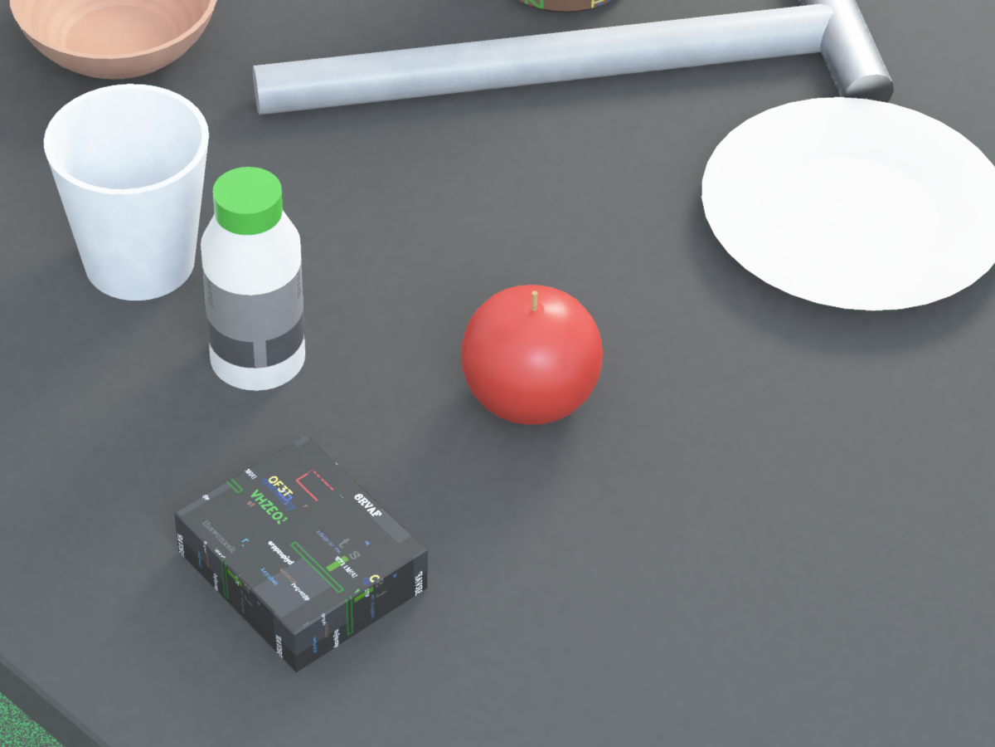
Q: Do you think the bowl located at (113,32) or the bottle located at (253,283) is closer to the camera?
A: the bottle B: the bowl
A: A
Q: The cup located at (131,154) is how far from the bowl located at (113,32)?
A: 14 cm B: 25 cm C: 43 cm
A: A
Q: The plate located at (853,203) to the point at (584,527), how far?
A: 39 cm B: 25 cm C: 60 cm
A: B
Q: Please tell me whether the point at (983,598) or the point at (726,31) is farther from the camera.
A: the point at (726,31) B: the point at (983,598)
A: A
